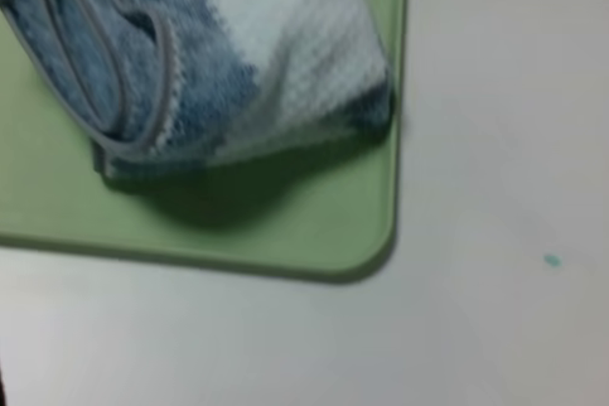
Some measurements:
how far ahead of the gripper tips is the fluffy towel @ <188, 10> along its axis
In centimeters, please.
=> Approx. 28.9 cm
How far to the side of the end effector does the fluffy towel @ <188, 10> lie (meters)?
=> 0.051 m to the left
